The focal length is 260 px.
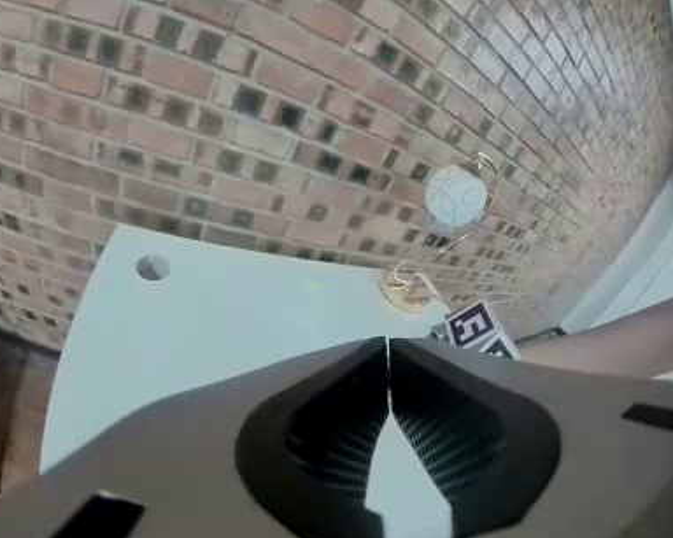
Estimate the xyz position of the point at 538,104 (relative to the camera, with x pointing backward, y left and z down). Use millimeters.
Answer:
(-504, -564, -442)

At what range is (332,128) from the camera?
1.528ft

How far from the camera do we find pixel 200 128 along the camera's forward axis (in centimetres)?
41.4

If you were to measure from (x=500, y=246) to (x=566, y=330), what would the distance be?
2.719 metres

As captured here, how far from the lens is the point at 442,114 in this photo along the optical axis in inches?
19.08

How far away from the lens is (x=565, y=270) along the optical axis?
4.675 ft

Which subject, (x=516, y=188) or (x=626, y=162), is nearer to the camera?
(x=516, y=188)

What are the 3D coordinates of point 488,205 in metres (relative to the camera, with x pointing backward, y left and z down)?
(-0.735, -0.482, -0.187)

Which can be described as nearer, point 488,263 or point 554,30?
point 554,30

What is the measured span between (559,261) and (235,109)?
178.3 cm

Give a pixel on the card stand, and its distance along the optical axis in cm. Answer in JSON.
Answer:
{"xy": [456, 197], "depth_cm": 48.4}

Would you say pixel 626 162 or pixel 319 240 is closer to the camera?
pixel 319 240

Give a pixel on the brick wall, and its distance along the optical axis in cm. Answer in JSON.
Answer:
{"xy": [186, 25], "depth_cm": 28.5}

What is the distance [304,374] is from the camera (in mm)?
81

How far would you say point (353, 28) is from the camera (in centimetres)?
33.4

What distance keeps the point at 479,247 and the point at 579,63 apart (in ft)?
2.367

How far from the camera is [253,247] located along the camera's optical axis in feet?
2.067

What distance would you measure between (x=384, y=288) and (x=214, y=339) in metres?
0.410

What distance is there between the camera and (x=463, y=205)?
0.494 meters
